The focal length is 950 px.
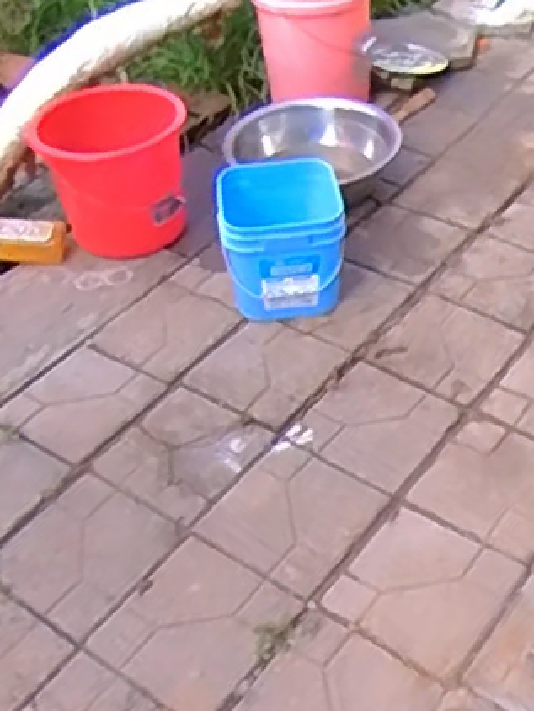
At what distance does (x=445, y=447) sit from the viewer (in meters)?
1.558

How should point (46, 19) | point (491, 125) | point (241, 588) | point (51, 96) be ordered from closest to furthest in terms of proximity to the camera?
point (241, 588), point (51, 96), point (491, 125), point (46, 19)

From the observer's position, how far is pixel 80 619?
4.571 ft

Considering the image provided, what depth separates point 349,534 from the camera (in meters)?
1.449

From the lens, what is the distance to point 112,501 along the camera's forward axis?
153.5cm

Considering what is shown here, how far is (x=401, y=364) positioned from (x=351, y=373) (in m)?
0.093

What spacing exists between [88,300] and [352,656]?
91.5 cm

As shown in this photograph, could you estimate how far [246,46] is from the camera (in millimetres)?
2179

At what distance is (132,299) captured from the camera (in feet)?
6.138

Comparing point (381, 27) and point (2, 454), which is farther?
point (381, 27)

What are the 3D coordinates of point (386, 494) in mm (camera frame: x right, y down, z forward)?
(192, 221, 1508)

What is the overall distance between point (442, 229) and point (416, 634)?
2.936 ft

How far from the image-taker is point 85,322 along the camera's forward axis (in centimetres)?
183.2

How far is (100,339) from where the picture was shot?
70.34 inches

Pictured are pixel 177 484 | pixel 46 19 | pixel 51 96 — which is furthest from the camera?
pixel 46 19

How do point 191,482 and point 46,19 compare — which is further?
point 46,19

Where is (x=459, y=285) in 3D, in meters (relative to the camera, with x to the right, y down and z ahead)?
(0.373, -0.136, 1.808)

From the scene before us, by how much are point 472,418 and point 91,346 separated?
0.702 metres

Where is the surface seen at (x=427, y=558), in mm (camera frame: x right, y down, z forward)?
(239, 302, 1408)

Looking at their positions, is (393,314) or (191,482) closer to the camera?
(191,482)

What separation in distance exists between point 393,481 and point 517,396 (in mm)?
280

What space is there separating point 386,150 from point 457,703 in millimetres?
1153

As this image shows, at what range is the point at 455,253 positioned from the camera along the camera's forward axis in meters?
1.876
